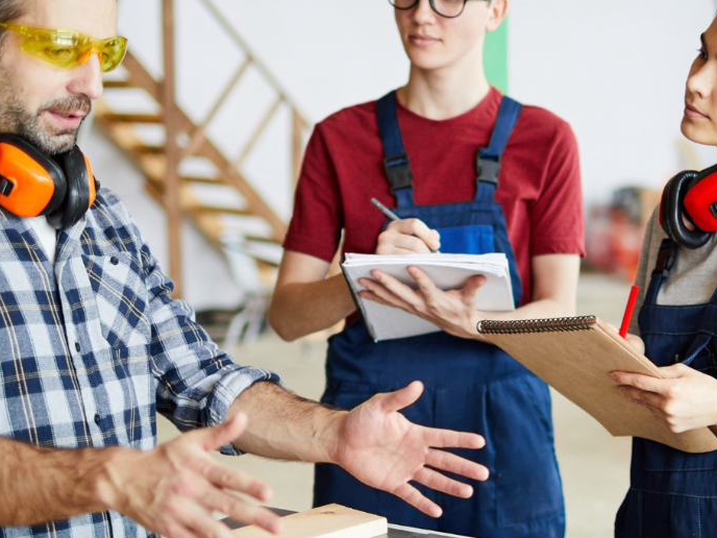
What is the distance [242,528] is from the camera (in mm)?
1832

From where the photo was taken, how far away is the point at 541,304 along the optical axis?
87.8 inches

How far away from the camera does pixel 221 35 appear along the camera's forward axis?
31.9ft

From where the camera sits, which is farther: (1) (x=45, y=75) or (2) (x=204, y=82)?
(2) (x=204, y=82)

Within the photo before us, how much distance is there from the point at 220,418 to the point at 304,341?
19.7 ft

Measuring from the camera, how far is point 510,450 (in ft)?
7.46

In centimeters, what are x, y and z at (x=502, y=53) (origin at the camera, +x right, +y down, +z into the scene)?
(43, -65, 348)

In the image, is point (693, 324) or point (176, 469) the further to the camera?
point (693, 324)

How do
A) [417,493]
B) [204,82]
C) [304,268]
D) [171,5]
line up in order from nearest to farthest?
1. [417,493]
2. [304,268]
3. [171,5]
4. [204,82]

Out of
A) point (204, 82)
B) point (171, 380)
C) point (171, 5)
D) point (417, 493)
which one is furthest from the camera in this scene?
point (204, 82)

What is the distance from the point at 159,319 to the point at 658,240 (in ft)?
2.89

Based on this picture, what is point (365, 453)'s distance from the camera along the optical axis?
1.68 metres

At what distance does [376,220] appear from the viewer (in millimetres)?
2322

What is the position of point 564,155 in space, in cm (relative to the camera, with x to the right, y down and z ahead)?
(41, -22, 228)

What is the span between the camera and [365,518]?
1.71 metres

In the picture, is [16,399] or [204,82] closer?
[16,399]

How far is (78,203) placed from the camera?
70.7 inches

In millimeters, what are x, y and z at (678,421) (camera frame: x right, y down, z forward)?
(452, 217, 1619)

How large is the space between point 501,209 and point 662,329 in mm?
489

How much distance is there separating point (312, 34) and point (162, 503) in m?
9.43

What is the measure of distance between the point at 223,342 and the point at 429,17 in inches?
251

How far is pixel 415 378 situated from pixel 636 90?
11974 mm

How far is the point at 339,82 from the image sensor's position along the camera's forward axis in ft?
34.9
